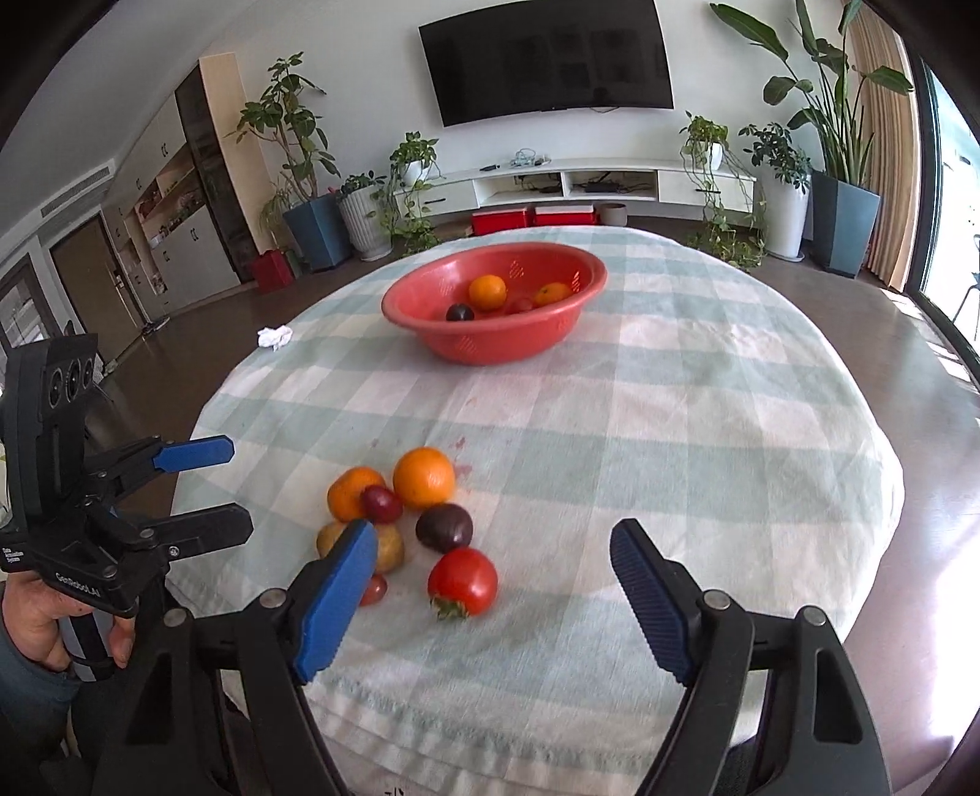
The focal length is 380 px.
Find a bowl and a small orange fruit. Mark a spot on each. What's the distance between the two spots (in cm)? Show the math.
Bowl: at (416, 302), depth: about 34.5 cm
Small orange fruit: at (423, 479), depth: about 19.7 cm
Gap in the image plane: about 15.2 cm
Depth gap = 34.5 - 19.7 = 14.8 cm
Total distance = sqrt(gap in the image plane^2 + depth gap^2) = sqrt(15.2^2 + 14.8^2) = 21.2 cm
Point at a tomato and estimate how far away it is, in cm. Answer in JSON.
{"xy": [464, 576], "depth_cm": 15.5}
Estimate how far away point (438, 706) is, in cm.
13.1
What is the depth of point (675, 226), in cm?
179.0
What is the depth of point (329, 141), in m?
1.943
